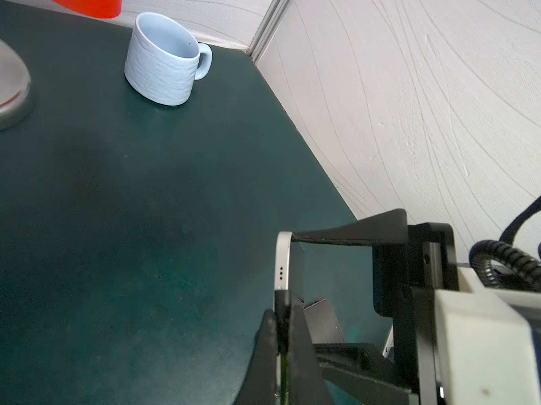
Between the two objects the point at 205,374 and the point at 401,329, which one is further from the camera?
the point at 205,374

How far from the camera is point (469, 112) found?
0.41 meters

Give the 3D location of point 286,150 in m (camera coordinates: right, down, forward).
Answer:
(0.039, -0.115, 0.526)

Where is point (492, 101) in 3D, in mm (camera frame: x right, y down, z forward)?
(398, -170, 388)

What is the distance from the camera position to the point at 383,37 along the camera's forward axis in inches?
18.44

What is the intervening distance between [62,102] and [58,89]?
0.02 meters

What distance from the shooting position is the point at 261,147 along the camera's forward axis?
1.577ft

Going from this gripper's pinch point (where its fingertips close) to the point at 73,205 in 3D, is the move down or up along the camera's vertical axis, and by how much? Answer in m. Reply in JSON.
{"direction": "up", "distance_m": 0.045}

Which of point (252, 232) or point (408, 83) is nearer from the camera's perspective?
point (252, 232)

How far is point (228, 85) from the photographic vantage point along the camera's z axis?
0.51m

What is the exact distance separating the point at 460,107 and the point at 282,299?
0.53m

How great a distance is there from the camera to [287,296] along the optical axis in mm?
96

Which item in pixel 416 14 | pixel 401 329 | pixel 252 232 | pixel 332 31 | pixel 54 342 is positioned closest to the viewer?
pixel 401 329

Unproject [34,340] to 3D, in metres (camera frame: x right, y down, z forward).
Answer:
(-0.198, 0.108, 0.202)

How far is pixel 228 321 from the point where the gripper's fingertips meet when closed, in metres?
0.22

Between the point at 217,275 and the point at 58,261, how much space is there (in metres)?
0.16

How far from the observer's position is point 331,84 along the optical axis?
570 millimetres

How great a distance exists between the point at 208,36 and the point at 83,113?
37.9cm

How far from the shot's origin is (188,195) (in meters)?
0.34

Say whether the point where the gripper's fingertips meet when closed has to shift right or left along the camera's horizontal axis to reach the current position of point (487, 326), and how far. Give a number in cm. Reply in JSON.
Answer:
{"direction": "right", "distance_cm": 6.3}

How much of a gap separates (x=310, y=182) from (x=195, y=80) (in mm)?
312

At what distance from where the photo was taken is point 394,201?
552 mm

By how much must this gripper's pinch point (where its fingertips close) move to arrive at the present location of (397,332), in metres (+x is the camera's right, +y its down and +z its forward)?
(0.078, 0.031, 0.049)

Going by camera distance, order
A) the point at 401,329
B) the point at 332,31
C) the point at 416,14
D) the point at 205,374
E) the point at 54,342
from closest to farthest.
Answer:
the point at 401,329
the point at 54,342
the point at 205,374
the point at 416,14
the point at 332,31

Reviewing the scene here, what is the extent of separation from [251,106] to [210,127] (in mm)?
144

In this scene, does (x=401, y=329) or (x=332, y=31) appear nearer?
(x=401, y=329)

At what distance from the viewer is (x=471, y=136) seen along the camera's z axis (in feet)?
1.38
